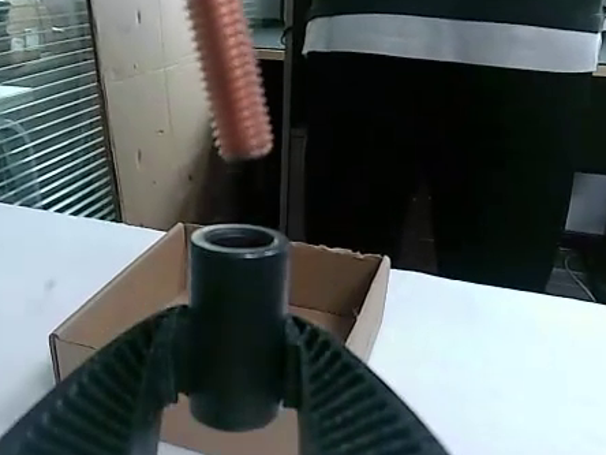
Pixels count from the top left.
Q: Figure out the length of the black sleeve at <238, 305>.
A) 4 inches
B) 2 inches
A: B
Q: Is the black sleeve at <238, 305> small enough across to fit a 0.32 inches opening?
A) No
B) Yes
A: A
